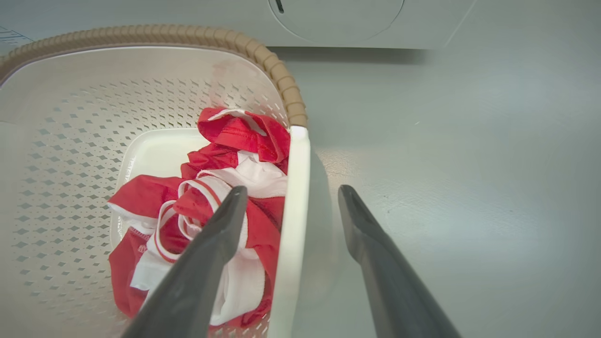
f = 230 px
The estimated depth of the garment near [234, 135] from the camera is 0.19 m.
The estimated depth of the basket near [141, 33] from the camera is 0.16 m.
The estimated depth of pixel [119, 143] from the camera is 0.27 m.
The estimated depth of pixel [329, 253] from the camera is 0.23 m.
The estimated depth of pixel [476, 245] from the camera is 0.20 m.
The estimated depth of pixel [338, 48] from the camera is 0.27 m.
